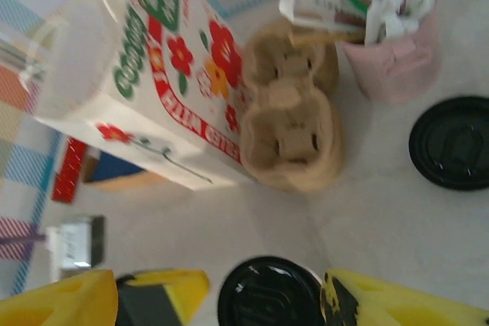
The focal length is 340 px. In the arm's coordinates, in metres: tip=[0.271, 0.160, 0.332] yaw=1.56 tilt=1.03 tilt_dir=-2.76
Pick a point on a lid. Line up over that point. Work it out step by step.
Lid: pixel (450, 134)
Where the gripper would land: (386, 313)
Gap right in the image ~ 0.097 m
Gap up in the image ~ 0.160 m
Image right, in the arm's axes = (cos(yaw), sin(yaw)) = (cos(1.56), sin(1.56)) = (0.011, 1.000)
Image up, in the arm's axes = (-sin(yaw), cos(yaw)) = (-1.000, 0.011)
Move = gap right * image right + gap up * image up = 0.097 * (0.011, 1.000) + 0.160 * (-1.000, 0.011) = (-0.159, 0.099) m
Goal = tip + move = (0.271, 0.160) + (-0.159, 0.099) = (0.112, 0.259) m
Length of the move = sqrt((-0.159)**2 + 0.099**2) = 0.187 m
Already lined up (within 0.02 m)? 0.187 >= 0.02, so no
